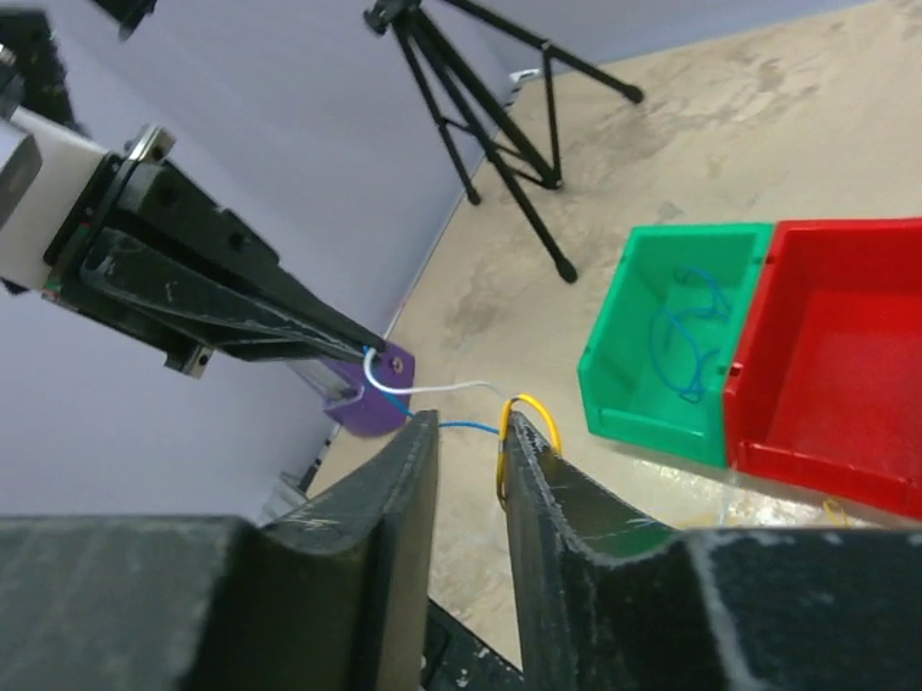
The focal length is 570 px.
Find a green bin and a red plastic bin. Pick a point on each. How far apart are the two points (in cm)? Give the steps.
Green bin: pixel (657, 356), depth ≈ 51.6 cm
Red plastic bin: pixel (824, 380), depth ≈ 41.6 cm
Gap across the image ≈ 9.4 cm
Depth gap = 51.6 - 41.6 = 10.0 cm
Total distance = √(gap across the image² + depth gap²) = √(9.4² + 10.0²) = 13.7 cm
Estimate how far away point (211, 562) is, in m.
0.032
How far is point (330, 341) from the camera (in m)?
0.259
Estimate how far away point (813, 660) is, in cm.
2.9
